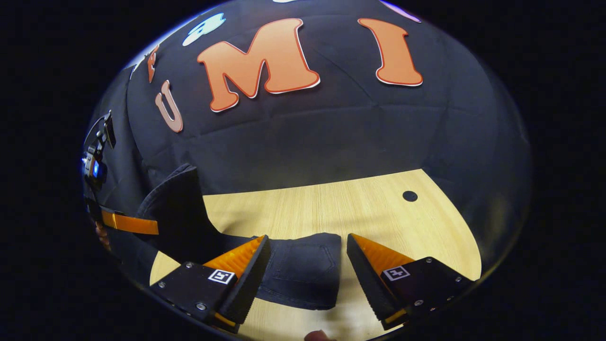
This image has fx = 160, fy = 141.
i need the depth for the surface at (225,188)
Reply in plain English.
55.4 centimeters.

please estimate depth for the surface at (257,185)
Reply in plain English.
Around 52.7 centimeters.

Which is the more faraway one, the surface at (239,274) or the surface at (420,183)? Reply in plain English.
The surface at (420,183) is further.

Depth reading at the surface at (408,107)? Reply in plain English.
Roughly 30.5 centimeters.

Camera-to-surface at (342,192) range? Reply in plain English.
46.9 centimeters, roughly.

